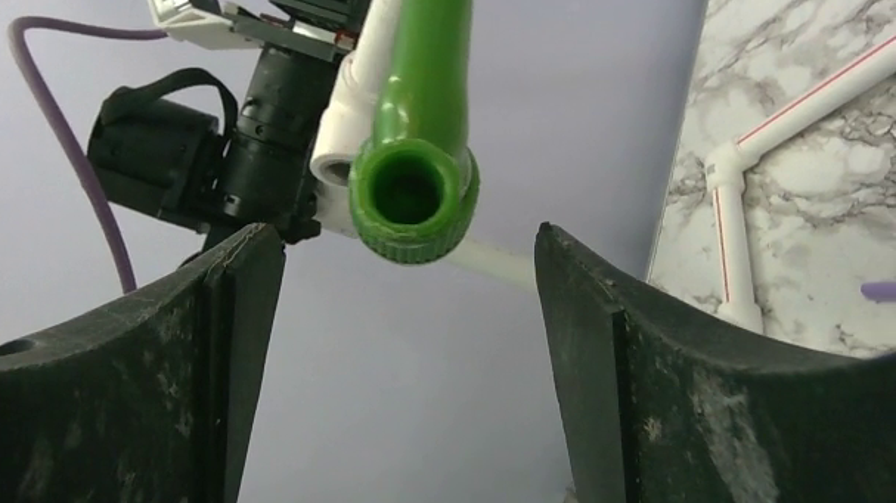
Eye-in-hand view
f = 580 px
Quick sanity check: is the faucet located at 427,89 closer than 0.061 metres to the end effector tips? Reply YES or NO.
YES

